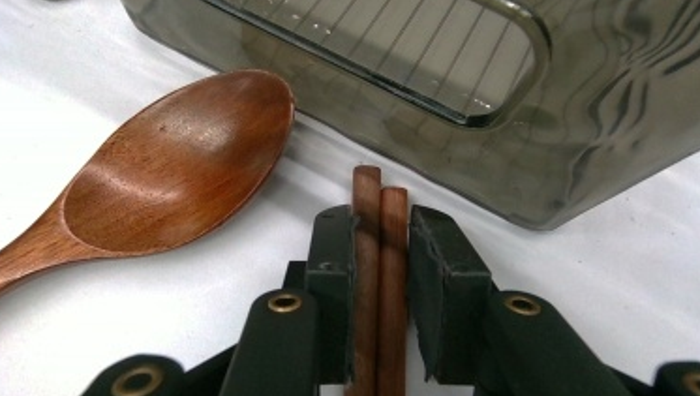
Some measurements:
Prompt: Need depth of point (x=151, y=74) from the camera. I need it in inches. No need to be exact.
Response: 5

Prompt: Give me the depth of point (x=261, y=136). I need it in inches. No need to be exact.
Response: 4

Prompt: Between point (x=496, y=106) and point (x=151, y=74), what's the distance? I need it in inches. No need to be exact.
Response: 4

